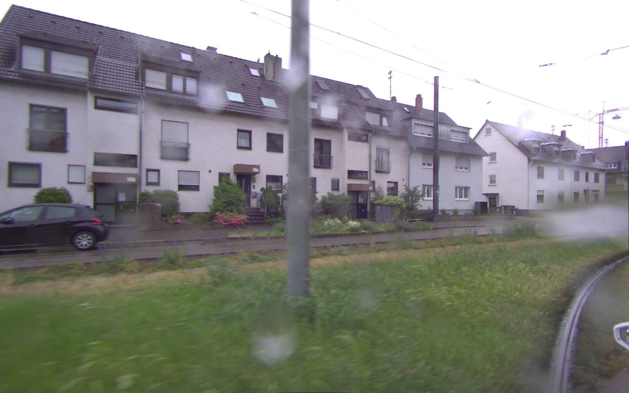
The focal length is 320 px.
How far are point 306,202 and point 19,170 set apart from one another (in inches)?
731

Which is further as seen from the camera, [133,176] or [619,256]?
[133,176]

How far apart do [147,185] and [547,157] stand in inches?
1692

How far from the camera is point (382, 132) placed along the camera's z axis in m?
26.5

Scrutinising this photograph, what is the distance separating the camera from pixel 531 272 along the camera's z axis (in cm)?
588

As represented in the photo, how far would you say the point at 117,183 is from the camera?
17077mm

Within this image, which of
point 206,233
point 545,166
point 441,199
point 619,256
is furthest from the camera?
point 545,166

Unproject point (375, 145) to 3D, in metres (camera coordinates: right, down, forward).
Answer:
(4.92, -4.28, 26.93)

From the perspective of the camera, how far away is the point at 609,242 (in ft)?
35.3

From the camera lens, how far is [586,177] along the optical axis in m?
44.7

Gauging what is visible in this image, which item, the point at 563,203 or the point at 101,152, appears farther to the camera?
the point at 563,203

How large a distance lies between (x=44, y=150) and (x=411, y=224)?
19.6 metres

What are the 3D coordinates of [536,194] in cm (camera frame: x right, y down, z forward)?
(2626, -52, 3866)

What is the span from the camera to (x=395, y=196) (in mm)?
23657

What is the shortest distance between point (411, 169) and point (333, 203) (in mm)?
9625

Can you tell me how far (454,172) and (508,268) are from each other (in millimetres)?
27143

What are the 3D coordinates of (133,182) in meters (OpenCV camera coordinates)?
(-9.72, -0.85, 17.11)

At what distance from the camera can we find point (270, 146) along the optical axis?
25353 mm

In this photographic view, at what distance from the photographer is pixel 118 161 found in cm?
1899

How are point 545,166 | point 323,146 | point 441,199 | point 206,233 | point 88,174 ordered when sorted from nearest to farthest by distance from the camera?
point 206,233, point 88,174, point 323,146, point 441,199, point 545,166

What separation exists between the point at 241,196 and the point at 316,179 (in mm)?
6582

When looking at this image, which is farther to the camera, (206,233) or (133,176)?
(133,176)

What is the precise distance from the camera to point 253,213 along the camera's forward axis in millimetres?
19741
